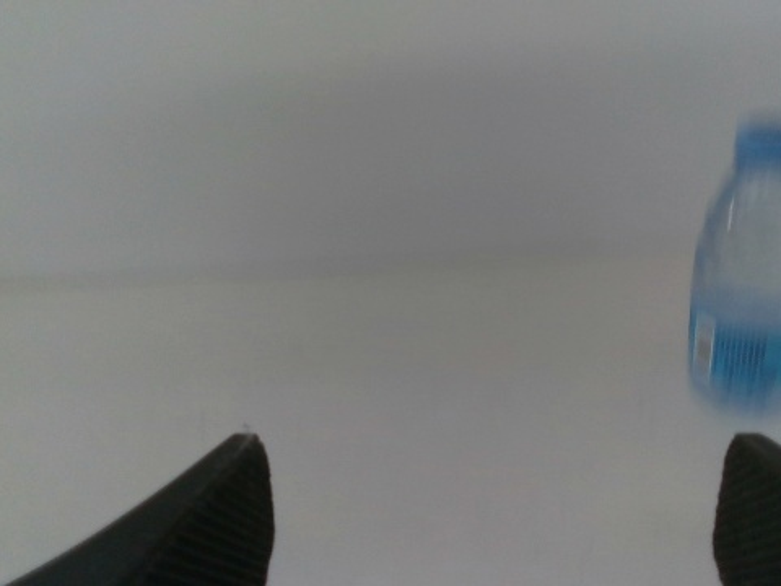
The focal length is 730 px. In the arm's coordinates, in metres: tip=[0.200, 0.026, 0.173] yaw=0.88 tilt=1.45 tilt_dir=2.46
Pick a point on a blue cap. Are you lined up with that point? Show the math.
Blue cap: at (768, 145)
Going straight down, the gripper lands: below the image
Gap right in the image ≈ 0.136 m
Gap up in the image ≈ 0.246 m
Image right, in the arm's axes = (cos(yaw), sin(yaw)) = (cos(0.88), sin(0.88)) = (0.637, 0.771)
Image up, in the arm's axes = (-sin(yaw), cos(yaw)) = (-0.771, 0.637)
Move = gap right · image right + gap up · image up = 0.136 · (0.637, 0.771) + 0.246 · (-0.771, 0.637) = (-0.103, 0.262) m
New position = tip + move = (0.200, 0.026) + (-0.103, 0.262) = (0.097, 0.288) m
Distance to move = √((-0.103)² + 0.262²) = 0.282 m
Lined up (within 0.02 m)? 0.282 ≥ 0.02, so no
